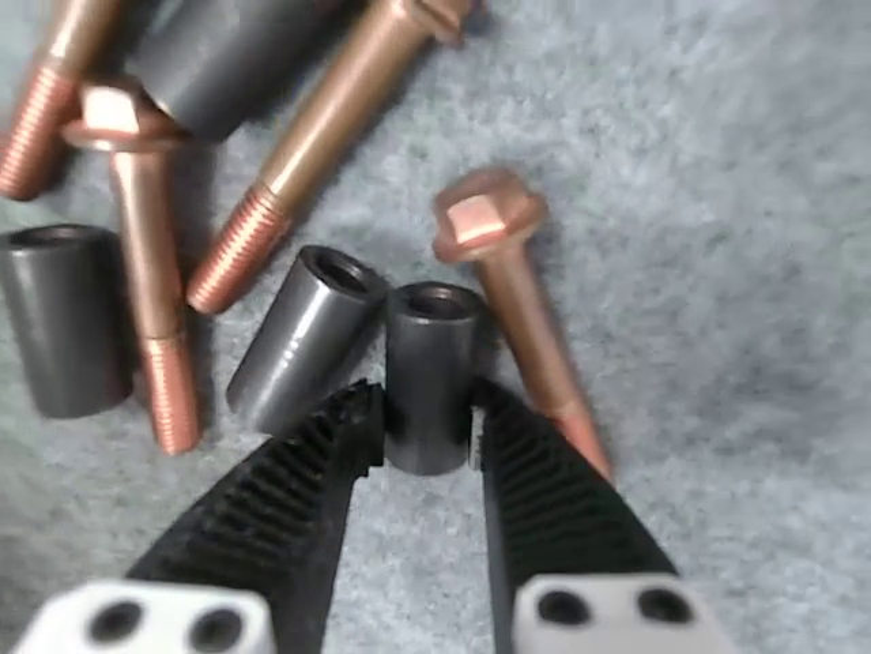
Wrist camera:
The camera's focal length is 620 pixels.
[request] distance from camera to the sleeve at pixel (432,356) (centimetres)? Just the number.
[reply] 11.1
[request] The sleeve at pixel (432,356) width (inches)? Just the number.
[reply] 0.7
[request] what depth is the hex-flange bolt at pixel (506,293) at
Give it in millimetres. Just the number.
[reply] 110
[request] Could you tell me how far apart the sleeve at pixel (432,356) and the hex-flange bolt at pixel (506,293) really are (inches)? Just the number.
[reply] 0.7
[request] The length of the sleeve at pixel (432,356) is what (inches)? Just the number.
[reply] 1.5
